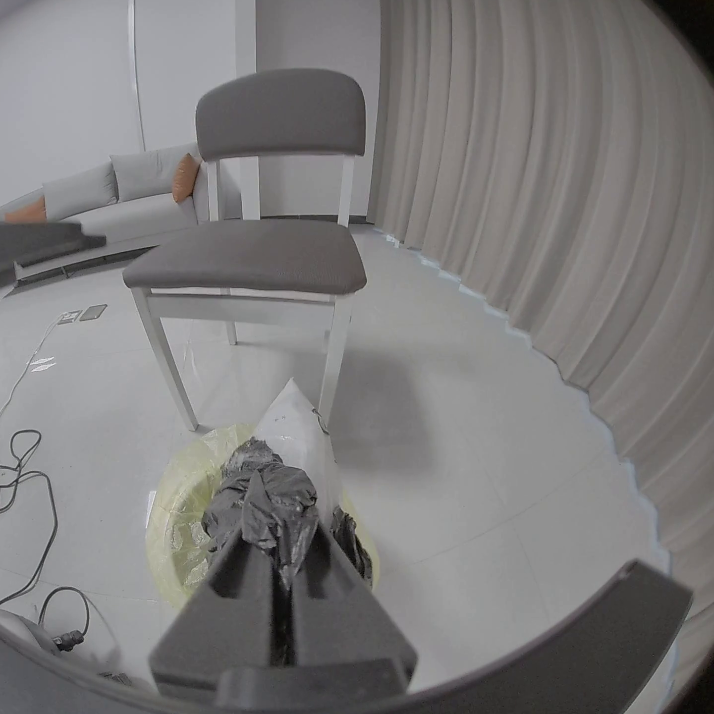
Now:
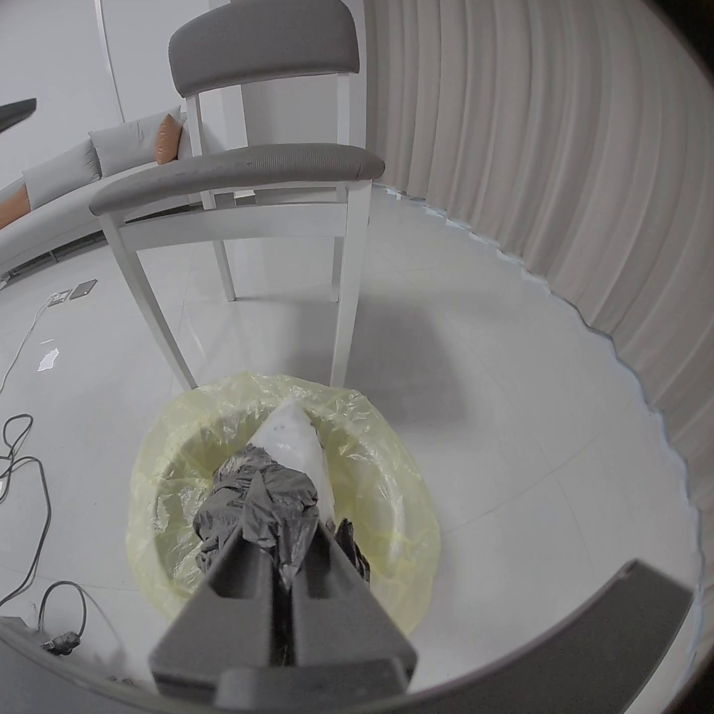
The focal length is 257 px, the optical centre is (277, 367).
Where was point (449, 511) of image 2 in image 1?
[408, 549]
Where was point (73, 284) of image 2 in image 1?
[83, 305]
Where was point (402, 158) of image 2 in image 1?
[403, 208]
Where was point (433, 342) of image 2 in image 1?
[410, 397]
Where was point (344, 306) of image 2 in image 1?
[327, 379]
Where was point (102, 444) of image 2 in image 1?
[109, 468]
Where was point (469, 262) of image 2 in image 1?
[455, 317]
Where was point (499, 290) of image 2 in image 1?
[480, 346]
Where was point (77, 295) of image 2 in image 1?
[87, 318]
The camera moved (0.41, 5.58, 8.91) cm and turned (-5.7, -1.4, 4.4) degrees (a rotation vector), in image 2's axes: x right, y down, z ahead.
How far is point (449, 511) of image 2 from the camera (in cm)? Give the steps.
Match in image 1: (408, 549)
Lens distortion: too large to triangulate
Estimated depth ≈ 36.1 cm
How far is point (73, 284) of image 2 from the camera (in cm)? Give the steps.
Match in image 1: (83, 305)
Lens distortion: too large to triangulate
Estimated depth ≈ 112.7 cm
